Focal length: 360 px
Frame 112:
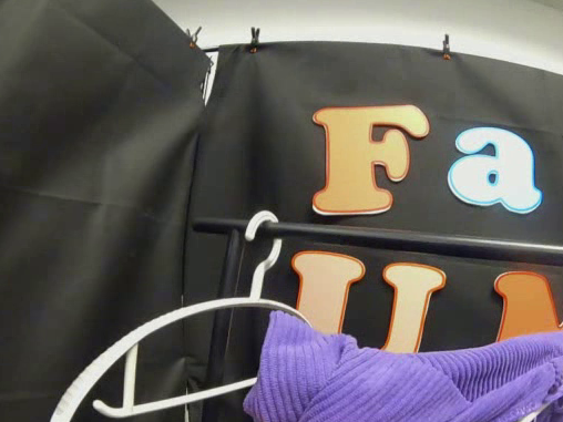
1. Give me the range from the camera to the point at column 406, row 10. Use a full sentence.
The picture puts the point at column 406, row 10 at a depth of 100.7 cm.
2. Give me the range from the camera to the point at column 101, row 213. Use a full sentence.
In camera coordinates, the point at column 101, row 213 has a depth of 57.7 cm.
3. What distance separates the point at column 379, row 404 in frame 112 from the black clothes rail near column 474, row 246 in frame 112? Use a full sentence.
The real-world distance between the point at column 379, row 404 in frame 112 and the black clothes rail near column 474, row 246 in frame 112 is approximately 18.0 cm.
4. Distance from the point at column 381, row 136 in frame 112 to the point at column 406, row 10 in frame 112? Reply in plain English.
Straight-line distance, the point at column 406, row 10 in frame 112 to the point at column 381, row 136 in frame 112: 69.1 cm.
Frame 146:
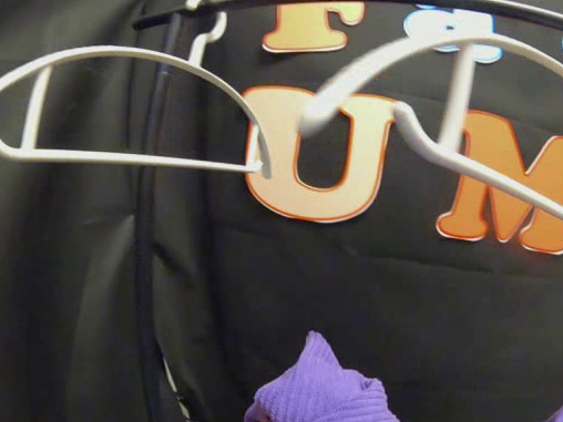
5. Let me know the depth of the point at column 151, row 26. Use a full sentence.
The distance from the camera to the point at column 151, row 26 comes out to 29.5 cm.
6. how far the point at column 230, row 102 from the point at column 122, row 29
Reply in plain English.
Straight-line distance, the point at column 230, row 102 to the point at column 122, row 29: 33.4 cm.
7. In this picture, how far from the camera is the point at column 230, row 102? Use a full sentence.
The scene depth at the point at column 230, row 102 is 73.9 cm.
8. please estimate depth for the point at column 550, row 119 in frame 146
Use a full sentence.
The scene depth at the point at column 550, row 119 in frame 146 is 60.1 cm.
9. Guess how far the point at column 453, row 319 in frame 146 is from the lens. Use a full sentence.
The point at column 453, row 319 in frame 146 lies at roughly 68.7 cm from the camera.
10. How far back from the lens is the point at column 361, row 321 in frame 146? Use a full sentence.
From the look of it, the point at column 361, row 321 in frame 146 is 73.2 cm from the camera.
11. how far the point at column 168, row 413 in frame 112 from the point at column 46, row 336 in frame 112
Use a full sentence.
Measured in 3D, the distance from the point at column 168, row 413 in frame 112 to the point at column 46, row 336 in frame 112 is 39.6 cm.
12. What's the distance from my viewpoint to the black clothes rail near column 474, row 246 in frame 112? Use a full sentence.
The range from the camera to the black clothes rail near column 474, row 246 in frame 112 is 23.2 cm.
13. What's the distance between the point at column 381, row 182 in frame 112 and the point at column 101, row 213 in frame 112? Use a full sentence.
The straight-line distance between the point at column 381, row 182 in frame 112 and the point at column 101, row 213 in frame 112 is 56.9 cm.
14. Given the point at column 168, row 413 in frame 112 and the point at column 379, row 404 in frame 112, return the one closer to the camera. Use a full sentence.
Of the two, the point at column 168, row 413 in frame 112 and the point at column 379, row 404 in frame 112, the one nearest the camera is the point at column 379, row 404 in frame 112.
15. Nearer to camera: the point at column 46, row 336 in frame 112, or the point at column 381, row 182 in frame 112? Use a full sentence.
Looking at the point at column 46, row 336 in frame 112 and the point at column 381, row 182 in frame 112, what sits nearer the lens is the point at column 46, row 336 in frame 112.
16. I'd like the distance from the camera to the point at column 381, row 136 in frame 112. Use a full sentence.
Measured from the camera, the point at column 381, row 136 in frame 112 is 78.5 cm away.
